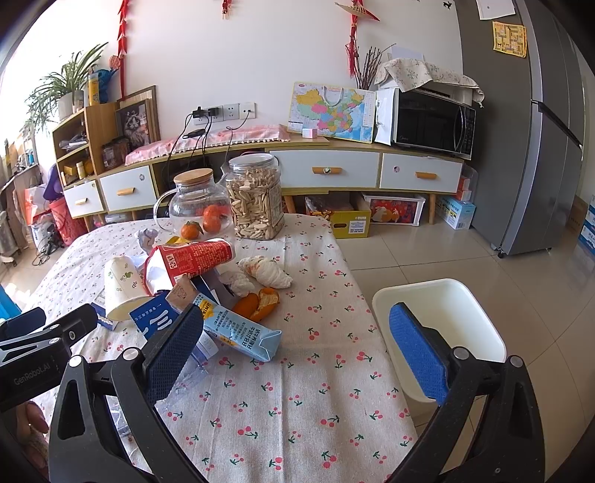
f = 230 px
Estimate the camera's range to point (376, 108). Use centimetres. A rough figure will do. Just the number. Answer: 93
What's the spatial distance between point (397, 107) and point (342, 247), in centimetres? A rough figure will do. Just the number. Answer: 64
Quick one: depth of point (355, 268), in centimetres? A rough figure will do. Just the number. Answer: 86
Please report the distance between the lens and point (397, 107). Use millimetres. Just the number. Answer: 747
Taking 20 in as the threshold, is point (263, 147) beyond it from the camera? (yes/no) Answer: yes
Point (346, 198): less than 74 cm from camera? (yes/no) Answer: no
